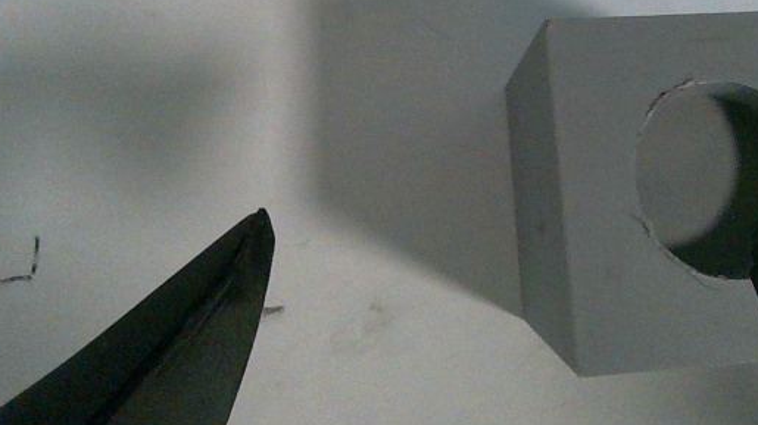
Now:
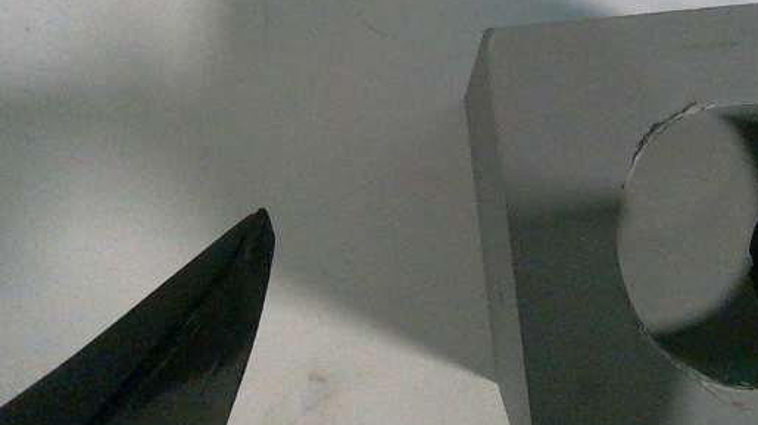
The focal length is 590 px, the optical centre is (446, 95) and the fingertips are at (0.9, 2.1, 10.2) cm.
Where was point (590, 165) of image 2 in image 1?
[616, 119]
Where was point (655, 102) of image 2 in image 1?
[663, 77]
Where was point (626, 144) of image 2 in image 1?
[642, 105]
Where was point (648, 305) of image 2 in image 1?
[654, 226]
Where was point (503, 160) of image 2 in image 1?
[554, 113]
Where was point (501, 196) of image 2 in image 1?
[548, 143]
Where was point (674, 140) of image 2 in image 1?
[675, 108]
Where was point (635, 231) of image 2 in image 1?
[645, 173]
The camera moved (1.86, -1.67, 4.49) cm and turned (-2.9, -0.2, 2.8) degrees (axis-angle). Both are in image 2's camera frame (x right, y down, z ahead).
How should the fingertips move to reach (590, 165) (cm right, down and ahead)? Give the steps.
Same point in image 1: (616, 119)
Lens distortion: small
With the camera's turn undone = (616, 119) rotated by (2.9, 0.2, -2.8) degrees = (618, 81)
Shift in y = 81 - 165 = -84 px
Pixels from centre = 81 - 95 = -14 px
Depth = (focal length × move down - pixels from centre × move ahead) / shift = (590 × (-1.67) - (-14) × 4.49) / (-84) = (-985.3 - (-62.86)) / (-84) = -922.44 / (-84) = 11.0 cm
Right of the camera = (x - centre x) × depth / focal length = (590 - 446) × 11.0 / 590 = 2.7 cm
Down from the camera = (y - centre y) × depth / focal length = (165 - 95) × 11.0 / 590 = 1.3 cm
From the fingertips = (right, down, depth) - fingertips = (2.7, 1.3, 11.0) - (0.9, 2.1, 10.2) = (1.8, -0.8, 0.8) cm
Between the fingers? maybe
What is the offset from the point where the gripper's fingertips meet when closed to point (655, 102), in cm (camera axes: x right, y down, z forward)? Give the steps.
Same point in image 1: (663, 77)
Lens distortion: small
With the camera's turn undone = (663, 77) rotated by (2.9, 0.2, -2.8) degrees = (664, 36)
Shift in y = 36 - 102 = -66 px
Pixels from centre = 36 - 95 = -59 px
Depth = (focal length × move down - pixels from centre × move ahead) / shift = (590 × (-1.67) - (-59) × 4.49) / (-66) = (-985.3 - (-264.91)) / (-66) = -720.39 / (-66) = 10.9 cm
Right of the camera = (x - centre x) × depth / focal length = (655 - 446) × 10.9 / 590 = 3.9 cm
Down from the camera = (y - centre y) × depth / focal length = (102 - 95) × 10.9 / 590 = 0.1 cm
From the fingertips = (right, down, depth) - fingertips = (3.9, 0.1, 10.9) - (0.9, 2.1, 10.2) = (3.0, -2.0, 0.7) cm
Between the fingers? no
